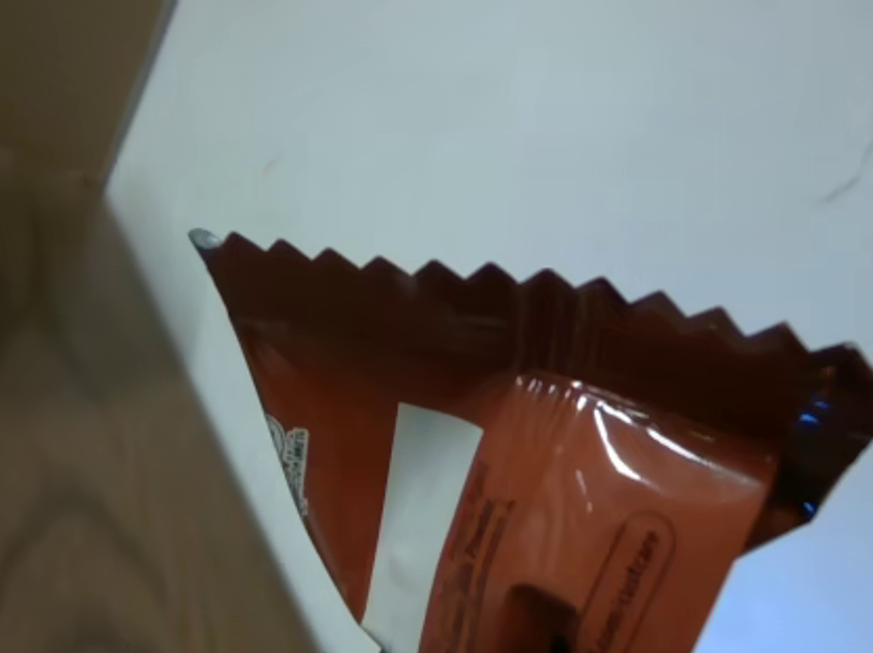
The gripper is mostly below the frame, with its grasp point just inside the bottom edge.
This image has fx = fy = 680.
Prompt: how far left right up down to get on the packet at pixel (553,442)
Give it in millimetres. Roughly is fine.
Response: 6 millimetres to the right and 34 millimetres up.

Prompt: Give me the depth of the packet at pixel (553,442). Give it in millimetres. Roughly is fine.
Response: Roughly 72 millimetres.

